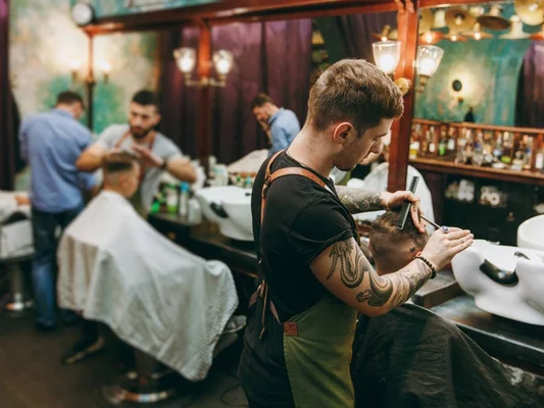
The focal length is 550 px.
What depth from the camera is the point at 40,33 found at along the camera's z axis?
4454mm

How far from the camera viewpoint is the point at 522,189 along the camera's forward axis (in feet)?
7.24

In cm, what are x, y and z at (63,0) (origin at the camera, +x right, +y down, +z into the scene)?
(-173, -169, 453)

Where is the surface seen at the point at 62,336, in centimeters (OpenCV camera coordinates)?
(-140, 88, 365)

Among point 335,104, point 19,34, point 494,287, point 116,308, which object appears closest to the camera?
point 335,104

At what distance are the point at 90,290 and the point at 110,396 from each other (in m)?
0.66

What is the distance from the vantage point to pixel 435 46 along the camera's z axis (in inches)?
92.2

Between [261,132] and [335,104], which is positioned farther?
[261,132]

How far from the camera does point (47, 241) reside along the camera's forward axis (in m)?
3.72

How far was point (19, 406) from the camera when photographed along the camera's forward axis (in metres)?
2.79

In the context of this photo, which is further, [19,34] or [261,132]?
[19,34]

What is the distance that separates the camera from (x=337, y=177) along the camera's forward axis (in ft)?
8.56

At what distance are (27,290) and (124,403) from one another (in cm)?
189

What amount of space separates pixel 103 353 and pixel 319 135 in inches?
104

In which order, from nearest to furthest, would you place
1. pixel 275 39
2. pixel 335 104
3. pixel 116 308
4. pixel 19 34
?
pixel 335 104 < pixel 116 308 < pixel 275 39 < pixel 19 34

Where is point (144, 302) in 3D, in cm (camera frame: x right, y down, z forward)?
(-60, 47, 258)

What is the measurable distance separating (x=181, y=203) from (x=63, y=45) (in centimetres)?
189

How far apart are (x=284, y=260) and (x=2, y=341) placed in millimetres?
2977

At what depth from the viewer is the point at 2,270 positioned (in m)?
4.58

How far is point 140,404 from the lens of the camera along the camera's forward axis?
2.84 m

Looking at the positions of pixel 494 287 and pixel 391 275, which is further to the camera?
pixel 494 287

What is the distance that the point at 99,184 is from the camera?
4.26 meters

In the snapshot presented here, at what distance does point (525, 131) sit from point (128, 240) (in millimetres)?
1859
